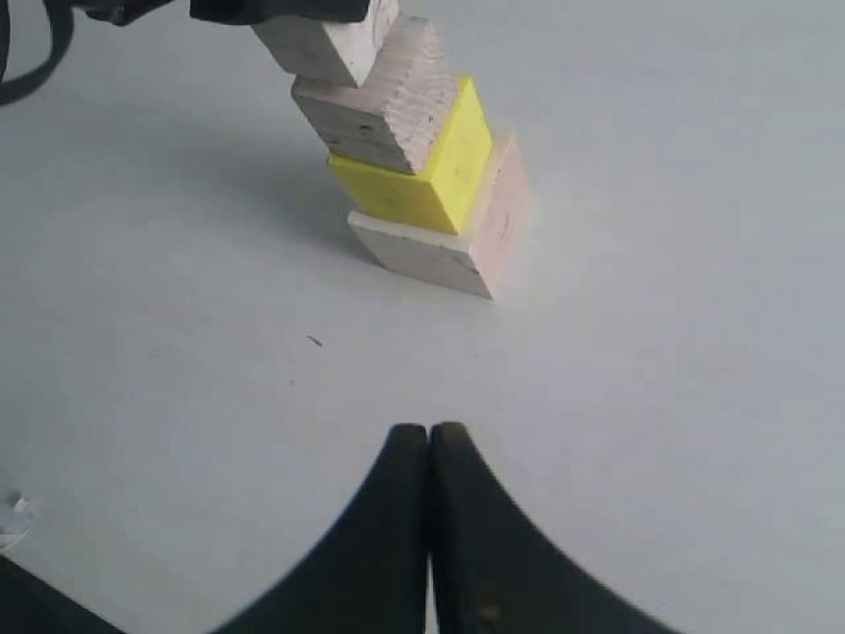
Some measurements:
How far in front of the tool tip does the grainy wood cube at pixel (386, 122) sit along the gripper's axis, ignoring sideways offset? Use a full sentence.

Projected onto the approach axis, the distance from the fingertips to the grainy wood cube at pixel (386, 122) comes to 17.5cm.

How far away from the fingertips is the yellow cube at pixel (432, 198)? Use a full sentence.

The distance separating the yellow cube at pixel (432, 198) from the fingertips is 21.8cm.

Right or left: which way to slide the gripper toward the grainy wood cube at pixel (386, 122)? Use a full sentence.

To line up with the grainy wood cube at pixel (386, 122), the gripper must shift left.

